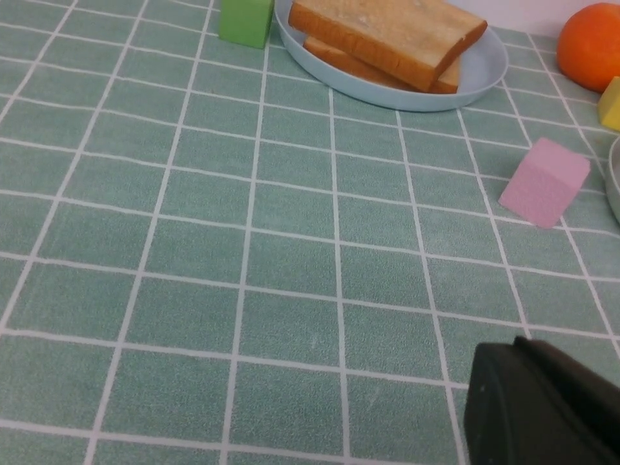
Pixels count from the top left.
How far is the spot at pixel (343,155) to the pink cube at (544,180)? I need it in mm.
118mm
How far is the spot at pixel (533,374) to the spot at pixel (549,24)? I need it in mm.
526mm
How far is the spot at pixel (488,75) to the spot at pixel (68,176)? I need it in mm.
335mm
How far is the spot at pixel (443,41) to the spot at pixel (172,144)? I need it in mm.
213mm
Give me the depth of the pink cube at (544,180). I need it in mm.
345mm
